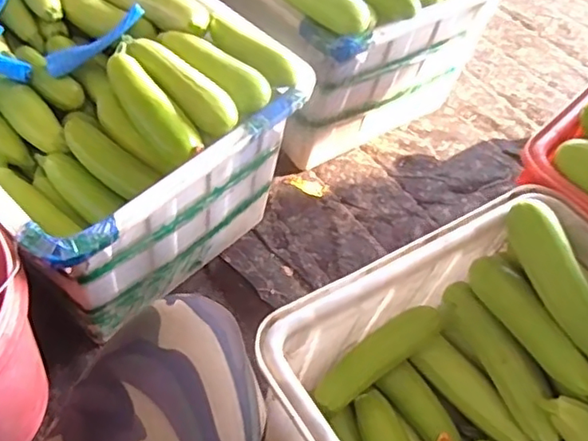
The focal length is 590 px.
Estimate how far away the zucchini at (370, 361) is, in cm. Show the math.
Edge pixels: (315, 403), (438, 309)
Actual size: about 21.3 cm
Size in the image = sqrt((438 - 315)^2 + (403 - 309)^2) = 155 px
Distance = focal length * actual size / size in the image = 590 * 21.3 / 155 = 81.1 cm
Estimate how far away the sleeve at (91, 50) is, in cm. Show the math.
Edge pixels: (45, 70), (144, 14)
Actual size: about 17.8 cm
Size in the image = sqrt((144 - 45)^2 + (70 - 14)^2) = 114 px
Distance = focal length * actual size / size in the image = 590 * 17.8 / 114 = 92.1 cm
